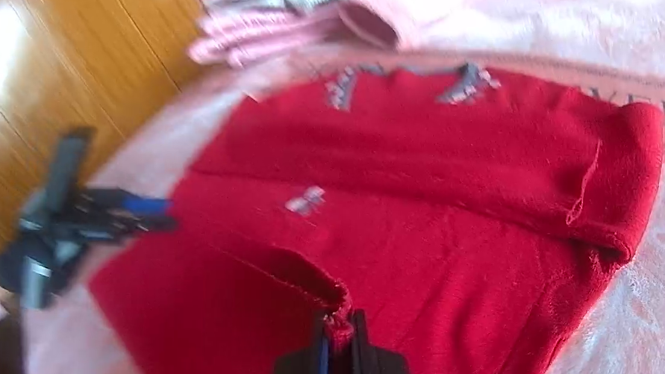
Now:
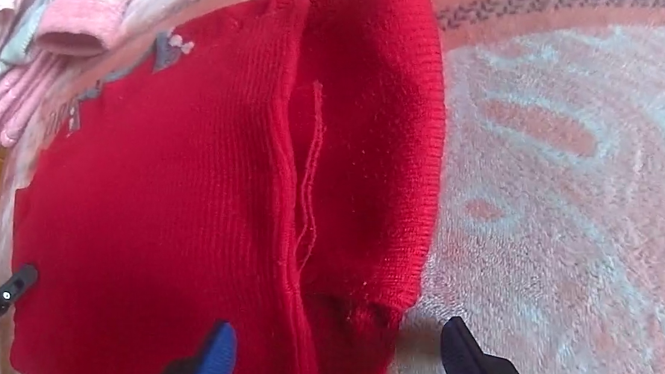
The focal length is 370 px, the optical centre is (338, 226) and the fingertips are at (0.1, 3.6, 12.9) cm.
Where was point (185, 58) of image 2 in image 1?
[491, 90]
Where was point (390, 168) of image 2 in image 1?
[631, 196]
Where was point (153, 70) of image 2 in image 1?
[456, 84]
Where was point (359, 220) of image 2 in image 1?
[611, 210]
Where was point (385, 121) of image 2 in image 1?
[633, 175]
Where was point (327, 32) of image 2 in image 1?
[604, 119]
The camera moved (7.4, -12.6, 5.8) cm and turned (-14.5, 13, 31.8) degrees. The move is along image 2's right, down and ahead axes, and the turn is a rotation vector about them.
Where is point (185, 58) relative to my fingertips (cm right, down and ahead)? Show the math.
Match in image 1: (491, 90)
Lens distortion: too large to triangulate
Estimated depth ≈ 21.7 cm
Right of the camera ≈ -10.4 cm
Down from the camera ≈ -11.4 cm
From the fingertips = (right, down, depth) − fingertips = (-10.4, -11.4, 21.7) − (0.1, 3.6, 12.9) = (-10.5, -15.0, 8.8) cm
Between the fingers? no
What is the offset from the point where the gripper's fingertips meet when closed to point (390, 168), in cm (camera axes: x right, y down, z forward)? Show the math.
Match in image 1: (631, 196)
Lens distortion: too large to triangulate
Estimated depth ≈ 12.8 cm
Right of the camera = (x − centre x) × depth / focal length = (390 − 338) × 12.8 / 370 = 1.8 cm
Down from the camera = (y − centre y) × depth / focal length = (168 − 226) × 12.8 / 370 = -2.0 cm
From the fingertips = (right, down, depth) − fingertips = (1.8, -2.0, 12.8) − (0.1, 3.6, 12.9) = (1.7, -5.6, -0.1) cm
Between the fingers? no
